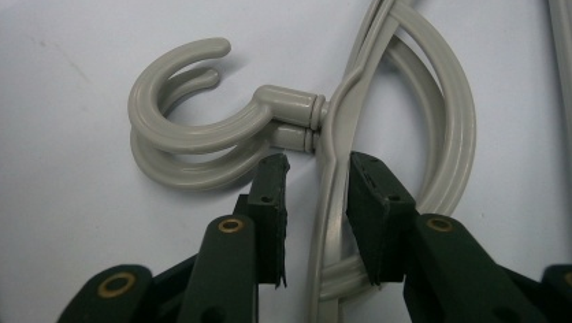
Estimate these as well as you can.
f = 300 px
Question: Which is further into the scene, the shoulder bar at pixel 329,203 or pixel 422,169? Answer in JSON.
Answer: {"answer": "pixel 422,169"}

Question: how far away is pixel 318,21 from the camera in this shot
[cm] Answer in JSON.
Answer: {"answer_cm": 15.6}

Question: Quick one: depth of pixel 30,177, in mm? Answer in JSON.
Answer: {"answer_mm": 135}

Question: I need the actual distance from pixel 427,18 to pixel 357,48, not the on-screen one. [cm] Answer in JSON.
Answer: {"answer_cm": 5.2}

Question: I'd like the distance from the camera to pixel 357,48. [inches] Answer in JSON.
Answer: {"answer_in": 5.1}

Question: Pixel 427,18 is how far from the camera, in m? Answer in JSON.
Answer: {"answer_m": 0.151}

